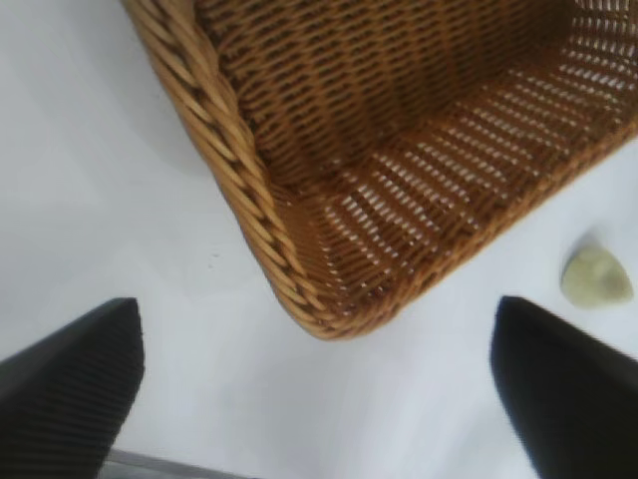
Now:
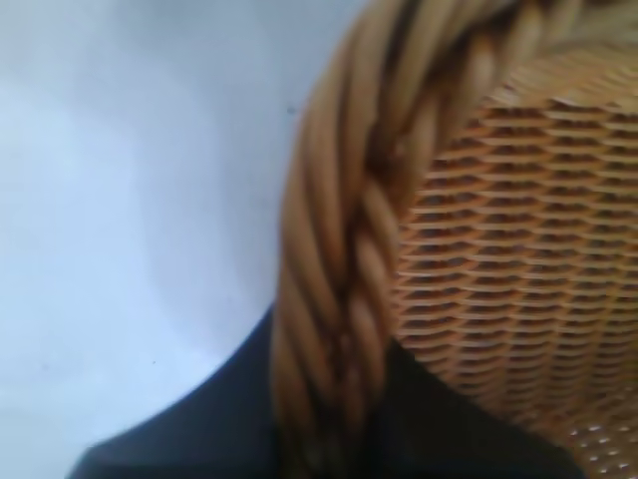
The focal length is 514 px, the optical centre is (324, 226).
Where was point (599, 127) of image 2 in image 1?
out of view
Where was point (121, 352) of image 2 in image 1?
[103, 184]
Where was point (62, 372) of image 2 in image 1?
[65, 207]
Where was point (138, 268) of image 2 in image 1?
[98, 115]
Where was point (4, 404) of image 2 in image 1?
[29, 240]
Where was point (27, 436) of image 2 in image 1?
[52, 263]
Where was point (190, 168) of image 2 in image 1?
[115, 29]
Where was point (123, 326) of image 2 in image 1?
[100, 163]
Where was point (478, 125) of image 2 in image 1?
out of view
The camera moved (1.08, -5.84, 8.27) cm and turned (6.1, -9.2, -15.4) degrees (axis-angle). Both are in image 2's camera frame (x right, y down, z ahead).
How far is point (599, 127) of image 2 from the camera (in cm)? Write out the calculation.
In image 1: out of view, so can't triangulate
Depth by eye: about 16.7 cm
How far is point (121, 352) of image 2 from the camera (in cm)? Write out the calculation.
In image 1: (103, 184)
Lens distortion: small
With the camera's turn undone = (103, 184) rotated by (-6.1, 9.2, 15.4) degrees = (206, 196)
Disparity in y = 196 - 352 = -156 px
Pixels from centre = 196 - 226 = -30 px
Depth = (focal length * move down - pixels from centre * move ahead) / disparity = (514 * (-5.84) - (-30) * 8.27) / (-156) = (-3001.76 - (-248.1)) / (-156) = -2753.66 / (-156) = 17.7 cm
